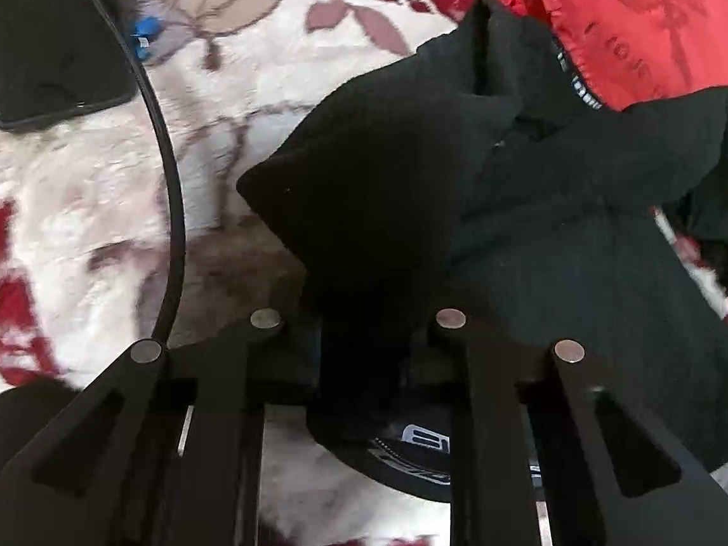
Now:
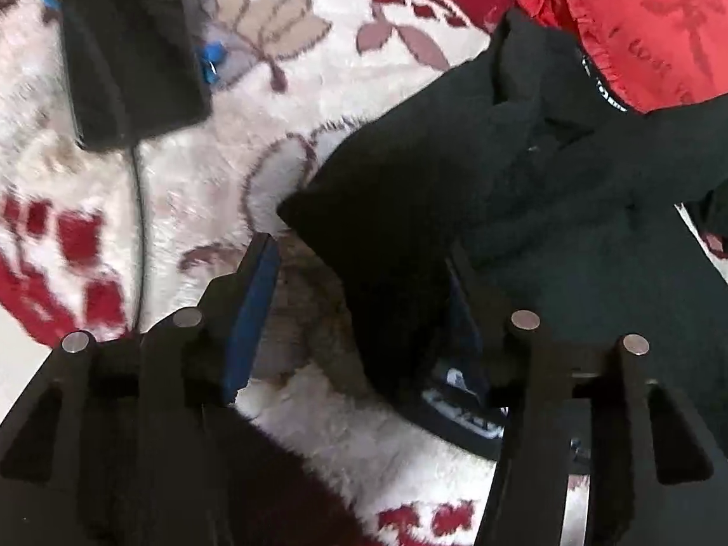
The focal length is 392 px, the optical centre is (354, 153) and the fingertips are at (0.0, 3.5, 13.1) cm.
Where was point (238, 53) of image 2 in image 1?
[175, 28]
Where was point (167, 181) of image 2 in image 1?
[82, 167]
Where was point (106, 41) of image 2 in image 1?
[33, 11]
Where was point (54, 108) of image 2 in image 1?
out of view
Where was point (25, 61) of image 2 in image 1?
out of view
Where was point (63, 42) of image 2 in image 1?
out of view
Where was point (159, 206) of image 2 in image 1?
[71, 194]
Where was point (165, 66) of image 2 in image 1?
[93, 40]
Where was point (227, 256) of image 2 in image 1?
[142, 255]
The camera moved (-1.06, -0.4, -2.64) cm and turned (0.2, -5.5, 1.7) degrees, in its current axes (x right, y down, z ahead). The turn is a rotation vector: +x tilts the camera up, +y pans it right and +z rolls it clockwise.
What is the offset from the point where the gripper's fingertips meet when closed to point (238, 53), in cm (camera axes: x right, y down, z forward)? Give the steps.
Match in image 1: (175, 28)
Lens distortion: too large to triangulate
Depth ≈ 22.1 cm
Right of the camera ≈ -6.9 cm
Down from the camera ≈ -6.0 cm
From the fingertips = (right, down, depth) − fingertips = (-6.9, -6.0, 22.1) − (0.0, 3.5, 13.1) = (-6.9, -9.5, 9.0) cm
Would the fingertips close on that exact spot? no
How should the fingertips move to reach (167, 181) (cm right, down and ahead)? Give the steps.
Match in image 1: (82, 167)
Lens distortion: too large to triangulate
Depth ≈ 17.0 cm
Right of the camera ≈ -8.8 cm
Down from the camera ≈ 1.3 cm
From the fingertips = (right, down, depth) − fingertips = (-8.8, 1.3, 17.0) − (0.0, 3.5, 13.1) = (-8.8, -2.2, 3.9) cm
Would the fingertips close on that exact spot? no
